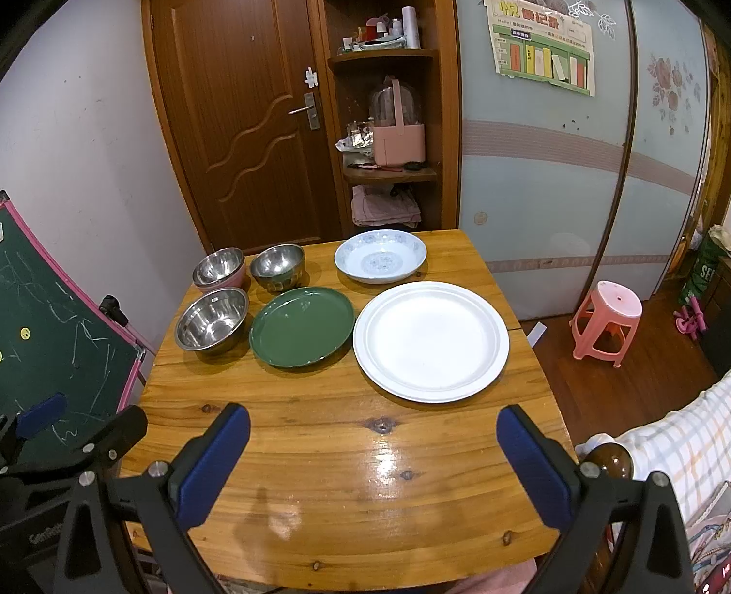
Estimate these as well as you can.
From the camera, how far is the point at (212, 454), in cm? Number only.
7.8
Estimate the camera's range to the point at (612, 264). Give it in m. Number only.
1.076
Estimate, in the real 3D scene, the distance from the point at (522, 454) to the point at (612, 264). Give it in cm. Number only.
153.9
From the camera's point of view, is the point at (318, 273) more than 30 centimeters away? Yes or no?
yes
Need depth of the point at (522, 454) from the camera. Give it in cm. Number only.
8.3
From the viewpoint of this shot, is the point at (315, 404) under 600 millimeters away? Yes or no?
yes
